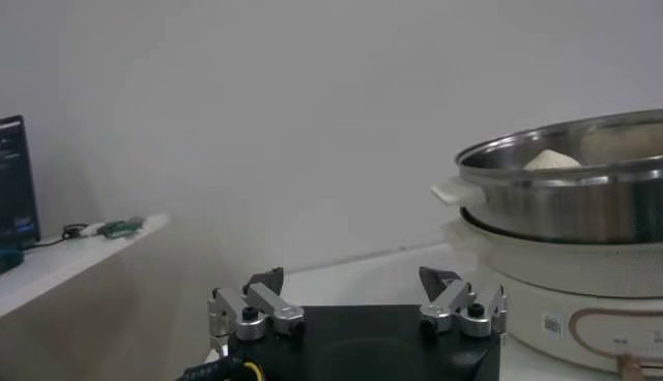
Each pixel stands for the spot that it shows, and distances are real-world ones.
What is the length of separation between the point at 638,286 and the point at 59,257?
0.698 m

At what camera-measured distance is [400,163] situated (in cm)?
71.9

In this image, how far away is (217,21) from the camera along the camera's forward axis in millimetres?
669

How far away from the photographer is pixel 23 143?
65.5cm

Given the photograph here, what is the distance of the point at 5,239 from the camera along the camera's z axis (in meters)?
0.635

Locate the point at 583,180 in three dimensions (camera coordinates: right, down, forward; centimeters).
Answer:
(22.3, -1.4, 29.9)

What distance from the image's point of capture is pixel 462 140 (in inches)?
27.58

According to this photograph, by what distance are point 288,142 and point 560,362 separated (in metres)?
0.572

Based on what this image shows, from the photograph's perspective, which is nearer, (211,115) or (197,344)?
(211,115)

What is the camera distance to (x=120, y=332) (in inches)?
33.80

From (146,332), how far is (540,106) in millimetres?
1040

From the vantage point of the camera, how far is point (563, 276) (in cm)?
33.2

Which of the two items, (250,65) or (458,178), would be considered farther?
(250,65)

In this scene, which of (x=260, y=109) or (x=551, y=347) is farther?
(x=260, y=109)

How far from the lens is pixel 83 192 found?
77.2 cm

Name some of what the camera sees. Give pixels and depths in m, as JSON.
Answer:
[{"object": "steamer", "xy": [570, 197], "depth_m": 0.308}]

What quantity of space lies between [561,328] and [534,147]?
286mm

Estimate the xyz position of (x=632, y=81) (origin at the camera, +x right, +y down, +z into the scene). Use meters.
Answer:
(0.572, -0.218, 0.644)
